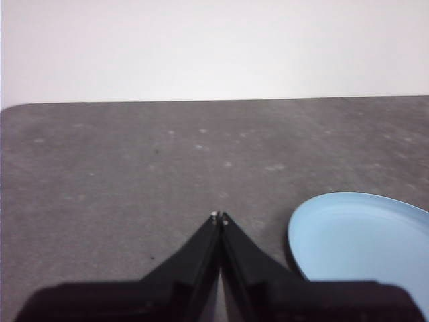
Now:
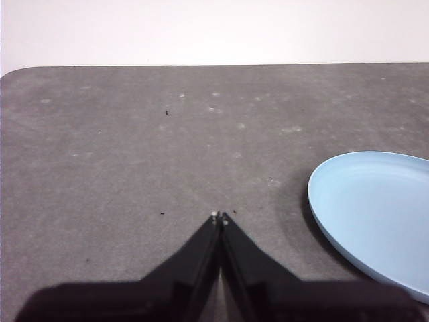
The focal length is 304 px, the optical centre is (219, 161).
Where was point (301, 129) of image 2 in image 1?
[283, 166]
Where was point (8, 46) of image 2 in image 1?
[2, 84]
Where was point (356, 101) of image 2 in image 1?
[335, 137]
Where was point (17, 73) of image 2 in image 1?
[11, 110]
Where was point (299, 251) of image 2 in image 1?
hidden
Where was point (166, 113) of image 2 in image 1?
[156, 151]
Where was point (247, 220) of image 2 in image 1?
hidden
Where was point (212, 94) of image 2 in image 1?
[200, 131]
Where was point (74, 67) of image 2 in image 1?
[67, 103]
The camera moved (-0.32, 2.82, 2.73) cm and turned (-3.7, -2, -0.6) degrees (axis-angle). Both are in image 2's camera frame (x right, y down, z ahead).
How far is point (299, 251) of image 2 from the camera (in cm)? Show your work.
In image 1: hidden, so can't triangulate
Depth ≈ 27.1 cm
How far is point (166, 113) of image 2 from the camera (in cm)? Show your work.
In image 1: (156, 151)
Lens distortion: small
Without the rotation = (156, 151) rotated by (3.7, 2, 0.6) degrees = (167, 131)
Disparity in y = 131 − 113 = 18 px
Pixels from centre = 131 − 161 = -30 px
Depth = (focal length × move down − pixels from centre × move ahead) / disparity = (304 × 2.82 − (-30) × 2.73) / 18 = (857.28 − (-81.9)) / 18 = 939.18 / 18 = 52.2 cm
